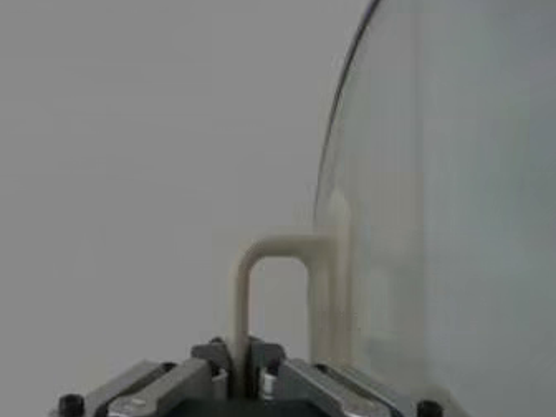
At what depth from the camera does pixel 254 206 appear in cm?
59.2

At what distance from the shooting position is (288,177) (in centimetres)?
59.2

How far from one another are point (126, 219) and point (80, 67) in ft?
0.561

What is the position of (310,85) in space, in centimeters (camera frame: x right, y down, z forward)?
(3.2, -13.0, 58.4)

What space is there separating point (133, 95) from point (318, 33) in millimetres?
206

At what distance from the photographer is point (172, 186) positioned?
1.917ft

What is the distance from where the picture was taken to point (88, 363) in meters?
0.597

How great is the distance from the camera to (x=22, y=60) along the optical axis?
560 millimetres

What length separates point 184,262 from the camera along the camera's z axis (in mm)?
593

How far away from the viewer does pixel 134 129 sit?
22.67 inches

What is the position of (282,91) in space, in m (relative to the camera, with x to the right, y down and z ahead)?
(0.002, -0.123, 0.583)

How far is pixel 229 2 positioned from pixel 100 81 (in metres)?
0.160

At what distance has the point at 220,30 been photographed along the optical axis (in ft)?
1.878

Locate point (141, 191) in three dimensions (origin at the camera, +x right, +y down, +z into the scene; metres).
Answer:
(-0.150, -0.019, 0.582)

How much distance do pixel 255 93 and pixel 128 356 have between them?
1.061 ft

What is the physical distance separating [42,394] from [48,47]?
0.390 metres

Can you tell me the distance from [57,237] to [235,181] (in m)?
0.208

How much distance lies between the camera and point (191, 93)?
57.6cm
